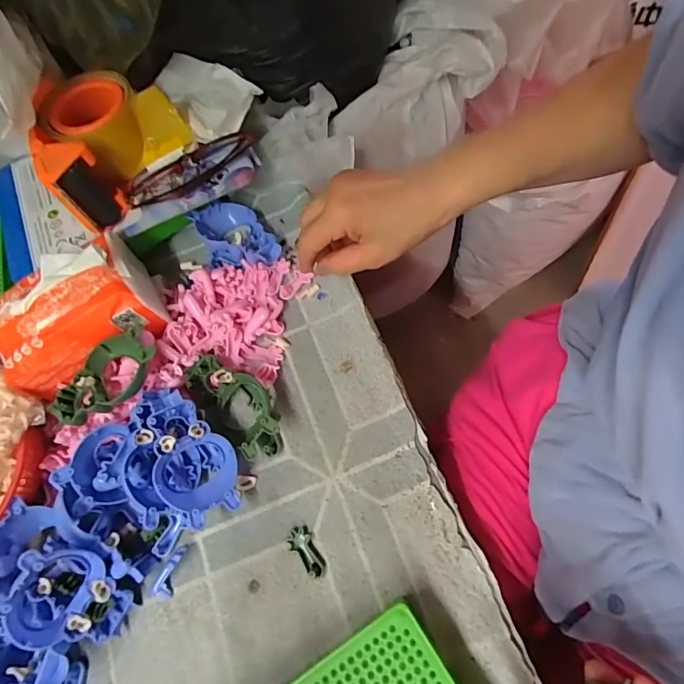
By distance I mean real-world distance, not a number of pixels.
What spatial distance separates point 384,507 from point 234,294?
0.237 meters

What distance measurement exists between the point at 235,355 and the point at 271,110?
0.294 m

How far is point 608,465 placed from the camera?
304mm

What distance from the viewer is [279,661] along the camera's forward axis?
317mm

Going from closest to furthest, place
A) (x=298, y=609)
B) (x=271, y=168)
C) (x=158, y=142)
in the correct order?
(x=298, y=609), (x=158, y=142), (x=271, y=168)

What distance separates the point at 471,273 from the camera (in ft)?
3.281

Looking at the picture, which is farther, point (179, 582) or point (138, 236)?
point (138, 236)

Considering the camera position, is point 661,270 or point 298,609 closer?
point 661,270

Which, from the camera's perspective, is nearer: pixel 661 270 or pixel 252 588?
pixel 661 270

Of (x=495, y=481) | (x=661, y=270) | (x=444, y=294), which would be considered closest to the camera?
(x=661, y=270)

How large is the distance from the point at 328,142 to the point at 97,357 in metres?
0.309

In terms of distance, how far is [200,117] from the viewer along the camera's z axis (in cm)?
42.8

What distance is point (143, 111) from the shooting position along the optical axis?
40.5 centimetres

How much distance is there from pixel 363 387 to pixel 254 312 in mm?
121

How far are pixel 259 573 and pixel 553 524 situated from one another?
22.6cm

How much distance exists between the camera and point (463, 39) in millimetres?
506

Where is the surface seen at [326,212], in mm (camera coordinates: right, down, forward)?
(-11, -95, 325)

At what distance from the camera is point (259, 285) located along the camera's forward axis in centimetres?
42.3

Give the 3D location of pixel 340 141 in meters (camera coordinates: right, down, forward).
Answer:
(-0.002, -0.212, 0.465)

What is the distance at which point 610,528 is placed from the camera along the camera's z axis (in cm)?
29.6

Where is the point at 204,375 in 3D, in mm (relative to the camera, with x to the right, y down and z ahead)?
(-121, 30, 391)

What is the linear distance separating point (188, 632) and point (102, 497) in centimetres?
12.0

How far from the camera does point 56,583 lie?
0.334 m
